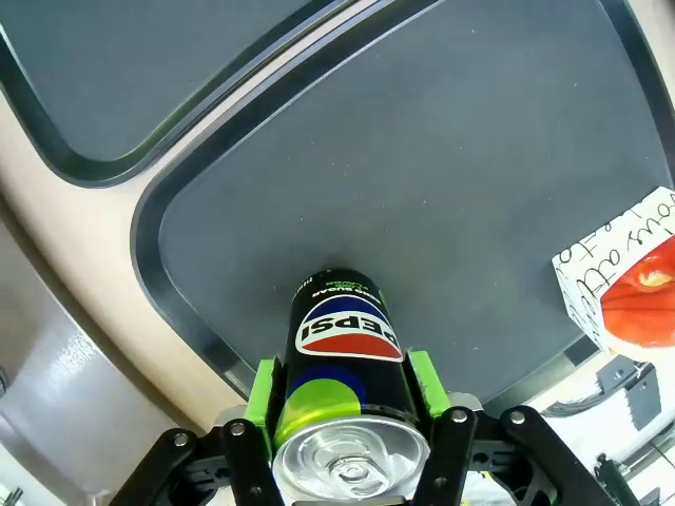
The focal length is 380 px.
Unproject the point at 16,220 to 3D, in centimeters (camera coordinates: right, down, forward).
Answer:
(-22.8, -2.6, 20.2)

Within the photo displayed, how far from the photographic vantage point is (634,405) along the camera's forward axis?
458 mm

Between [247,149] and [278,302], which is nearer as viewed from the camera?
[247,149]

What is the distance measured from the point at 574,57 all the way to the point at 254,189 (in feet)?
0.653

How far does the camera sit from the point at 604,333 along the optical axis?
0.172 meters

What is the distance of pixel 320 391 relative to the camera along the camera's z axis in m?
0.119

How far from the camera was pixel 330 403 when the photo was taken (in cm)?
11.2

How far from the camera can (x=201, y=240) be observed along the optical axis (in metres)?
0.209

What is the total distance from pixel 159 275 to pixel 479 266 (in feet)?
0.626

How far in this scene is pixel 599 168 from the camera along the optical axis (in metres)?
0.191

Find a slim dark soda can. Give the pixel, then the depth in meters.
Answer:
(346, 335), 0.145 meters

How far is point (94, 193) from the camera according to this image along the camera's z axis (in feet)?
0.650

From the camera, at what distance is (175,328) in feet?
0.716

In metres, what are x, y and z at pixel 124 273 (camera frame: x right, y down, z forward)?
(-0.134, 0.010, 0.217)

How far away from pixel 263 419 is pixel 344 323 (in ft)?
0.179

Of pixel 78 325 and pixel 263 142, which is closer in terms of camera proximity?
pixel 263 142

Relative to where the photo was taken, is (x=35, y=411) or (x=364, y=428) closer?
(x=364, y=428)

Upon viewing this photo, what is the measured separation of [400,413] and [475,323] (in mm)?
138
